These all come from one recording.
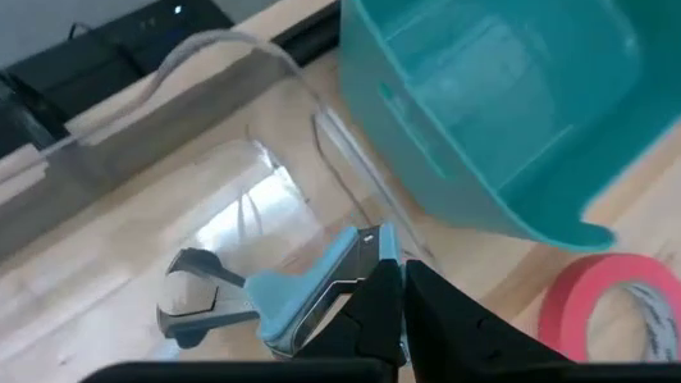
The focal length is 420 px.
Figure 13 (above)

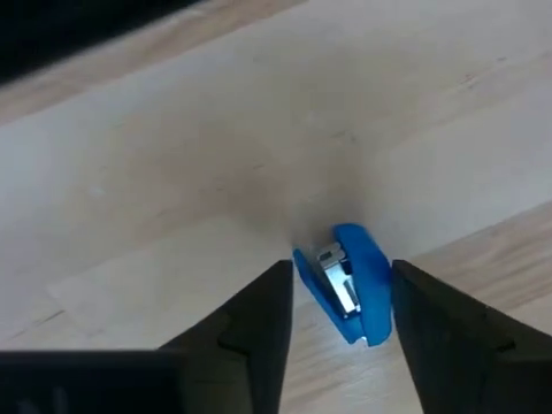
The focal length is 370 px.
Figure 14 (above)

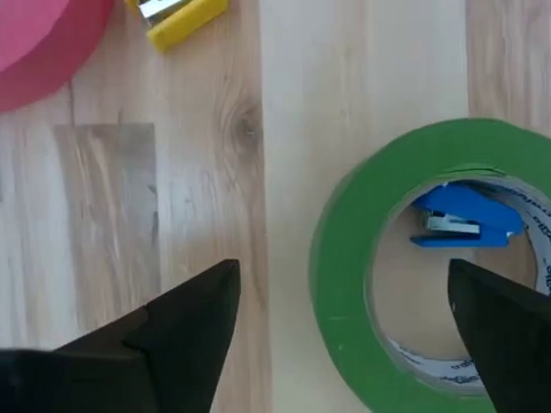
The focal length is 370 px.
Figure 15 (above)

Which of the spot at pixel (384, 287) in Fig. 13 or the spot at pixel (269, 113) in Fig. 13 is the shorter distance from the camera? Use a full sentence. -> Of the spot at pixel (384, 287) in Fig. 13 and the spot at pixel (269, 113) in Fig. 13, the one in front from the camera's view is the spot at pixel (384, 287) in Fig. 13.
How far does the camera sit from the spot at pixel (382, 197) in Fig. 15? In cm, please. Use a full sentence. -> The camera sees the spot at pixel (382, 197) in Fig. 15 at a depth of 12.8 cm.
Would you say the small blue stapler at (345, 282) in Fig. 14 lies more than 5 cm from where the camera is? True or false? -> True.
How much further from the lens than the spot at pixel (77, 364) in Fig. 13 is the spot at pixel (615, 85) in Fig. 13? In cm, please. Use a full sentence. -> The depth offset of the spot at pixel (615, 85) in Fig. 13 relative to the spot at pixel (77, 364) in Fig. 13 is 9.1 cm.
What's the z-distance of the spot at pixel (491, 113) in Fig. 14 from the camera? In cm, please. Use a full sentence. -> From where the picture was taken, the spot at pixel (491, 113) in Fig. 14 is about 10.7 cm away.
